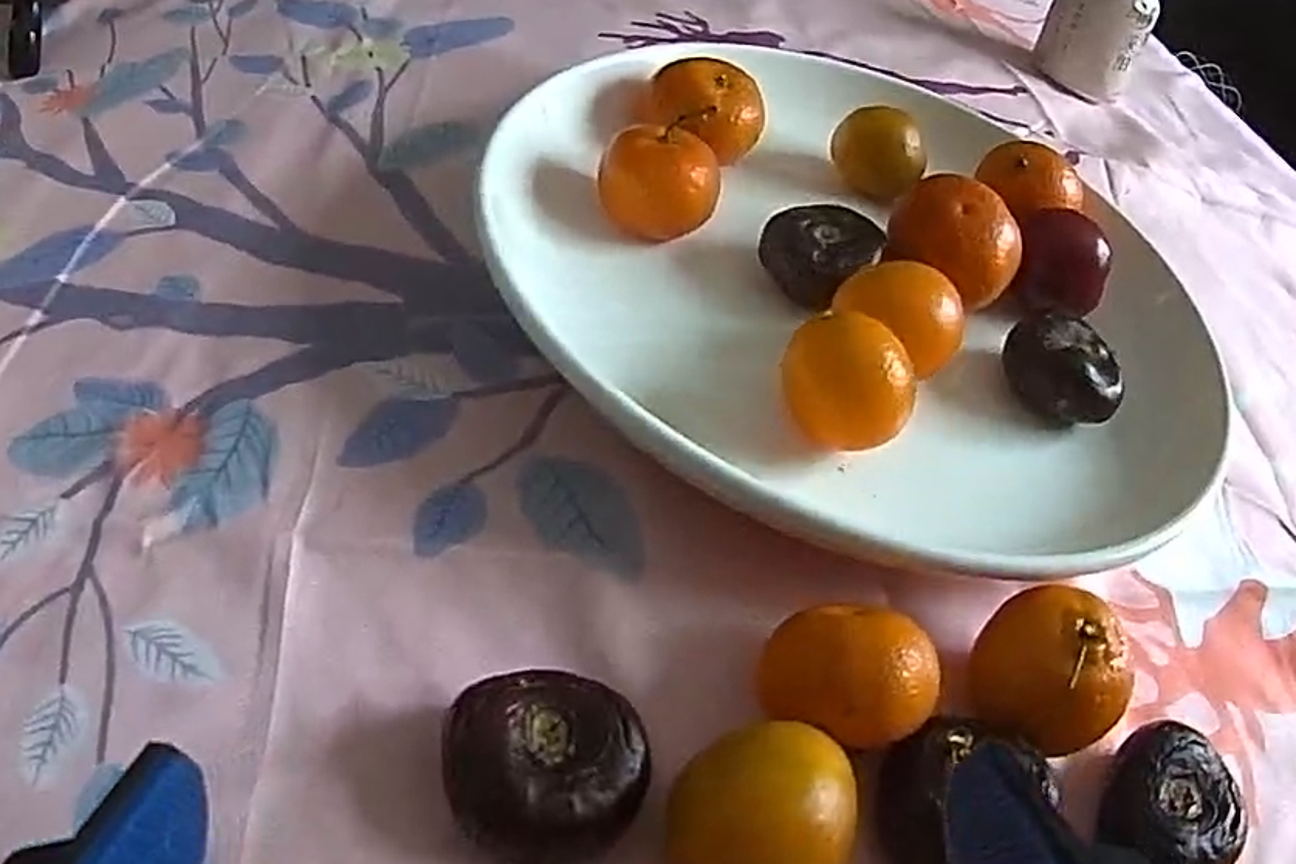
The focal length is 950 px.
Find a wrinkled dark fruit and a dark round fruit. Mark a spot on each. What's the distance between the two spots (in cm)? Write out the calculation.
Wrinkled dark fruit: pixel (541, 754), depth ≈ 17.5 cm
Dark round fruit: pixel (807, 243), depth ≈ 28.1 cm
Offset in the image plane ≈ 14.7 cm
Depth offset = 28.1 - 17.5 = 10.6 cm
Straight-line distance = sqrt(offset in the image plane^2 + depth offset^2) = sqrt(14.7^2 + 10.6^2) = 18.1 cm
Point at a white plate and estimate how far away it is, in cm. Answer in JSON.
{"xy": [669, 335], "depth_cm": 27.2}
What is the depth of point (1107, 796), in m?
0.19
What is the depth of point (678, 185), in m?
0.28
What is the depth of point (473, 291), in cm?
28.3
